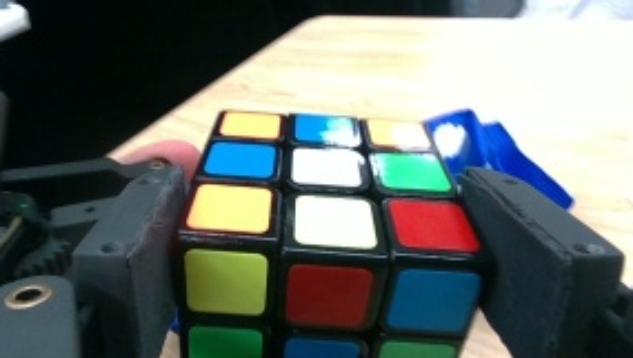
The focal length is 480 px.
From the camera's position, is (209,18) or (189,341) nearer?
(189,341)

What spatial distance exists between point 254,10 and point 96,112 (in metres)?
0.556

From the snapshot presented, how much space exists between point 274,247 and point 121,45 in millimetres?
1088

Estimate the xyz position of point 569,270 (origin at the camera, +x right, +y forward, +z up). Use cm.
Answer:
(3.3, 6.6, -1.2)

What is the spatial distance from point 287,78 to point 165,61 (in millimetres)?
720

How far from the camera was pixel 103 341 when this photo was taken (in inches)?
2.55

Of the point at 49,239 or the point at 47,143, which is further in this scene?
the point at 47,143

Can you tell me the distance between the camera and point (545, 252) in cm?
7.0

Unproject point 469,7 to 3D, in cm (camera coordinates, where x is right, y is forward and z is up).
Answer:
(49.1, 158.1, 55.3)

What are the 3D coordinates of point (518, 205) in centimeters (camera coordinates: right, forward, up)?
(3.2, 8.0, -0.4)

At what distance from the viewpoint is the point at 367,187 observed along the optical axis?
0.091 metres

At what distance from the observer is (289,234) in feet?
0.257

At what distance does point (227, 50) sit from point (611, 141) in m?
1.102

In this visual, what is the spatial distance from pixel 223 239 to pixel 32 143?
1.001 meters

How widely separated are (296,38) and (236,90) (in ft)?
0.418

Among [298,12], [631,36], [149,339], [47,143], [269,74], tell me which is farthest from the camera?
[298,12]

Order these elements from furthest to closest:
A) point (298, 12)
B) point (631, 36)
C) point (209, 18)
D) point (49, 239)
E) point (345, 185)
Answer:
point (298, 12) > point (209, 18) > point (631, 36) > point (49, 239) > point (345, 185)

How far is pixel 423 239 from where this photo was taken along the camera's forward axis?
8.1cm

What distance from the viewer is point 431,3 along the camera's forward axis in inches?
54.75

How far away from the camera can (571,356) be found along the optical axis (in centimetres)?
7.0

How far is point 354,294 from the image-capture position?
0.080m

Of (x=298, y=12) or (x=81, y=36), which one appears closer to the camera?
(x=81, y=36)

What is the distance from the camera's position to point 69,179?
14.3cm
